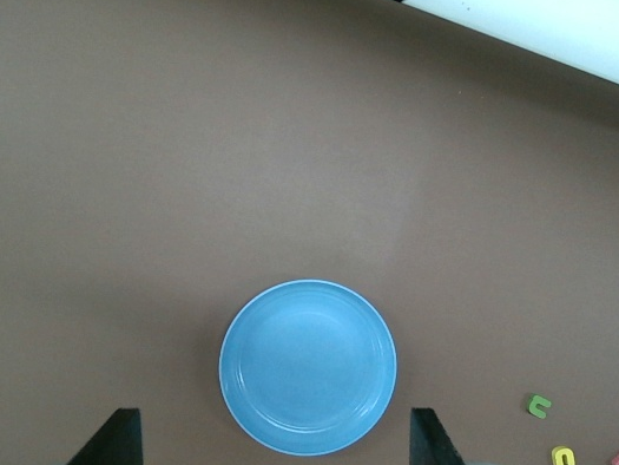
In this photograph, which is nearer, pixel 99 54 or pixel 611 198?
pixel 99 54

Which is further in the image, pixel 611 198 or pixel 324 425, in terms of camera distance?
pixel 611 198

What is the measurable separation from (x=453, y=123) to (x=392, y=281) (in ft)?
0.661

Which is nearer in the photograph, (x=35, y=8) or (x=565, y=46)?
(x=35, y=8)

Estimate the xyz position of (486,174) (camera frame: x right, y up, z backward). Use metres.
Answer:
(0.211, 0.070, -0.549)

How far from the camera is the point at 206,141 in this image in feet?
1.721

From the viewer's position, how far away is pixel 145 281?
0.516m

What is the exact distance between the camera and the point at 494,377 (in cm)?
54.4

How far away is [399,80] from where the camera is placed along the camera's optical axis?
0.543 metres

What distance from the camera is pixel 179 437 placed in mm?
515

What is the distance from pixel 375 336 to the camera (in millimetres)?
519

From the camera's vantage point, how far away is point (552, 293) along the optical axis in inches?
21.72

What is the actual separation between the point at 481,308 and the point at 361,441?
0.699 ft

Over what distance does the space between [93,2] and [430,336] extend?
54.6cm

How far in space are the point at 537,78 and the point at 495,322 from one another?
11.77 inches

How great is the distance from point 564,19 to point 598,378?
1.431ft

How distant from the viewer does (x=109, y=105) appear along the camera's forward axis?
1.696 feet

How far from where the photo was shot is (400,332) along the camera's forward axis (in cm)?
53.7

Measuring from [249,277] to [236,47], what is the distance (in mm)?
265

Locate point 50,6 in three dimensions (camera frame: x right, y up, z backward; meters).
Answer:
(-0.292, 0.254, -0.514)

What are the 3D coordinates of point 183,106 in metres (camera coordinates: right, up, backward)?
(-0.144, 0.143, -0.523)
